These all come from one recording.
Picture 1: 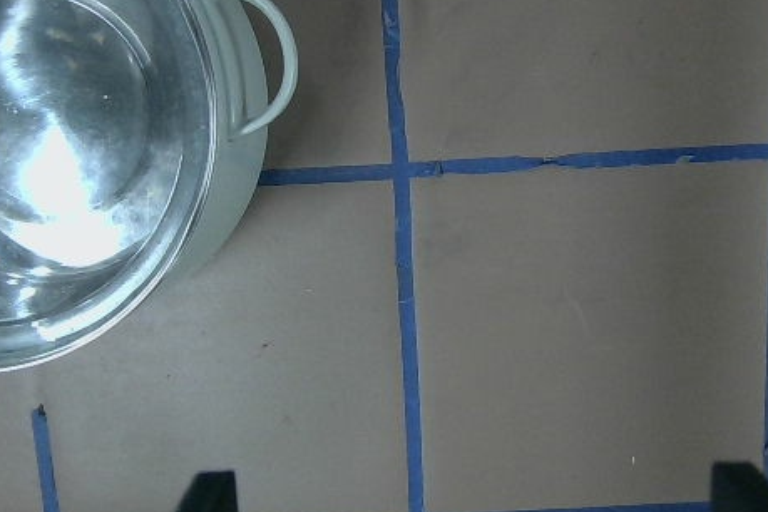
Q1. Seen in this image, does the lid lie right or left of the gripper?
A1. Left.

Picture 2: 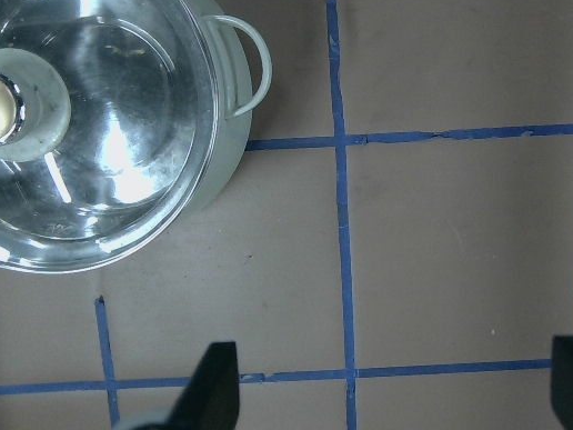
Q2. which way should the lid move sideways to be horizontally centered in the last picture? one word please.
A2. Right.

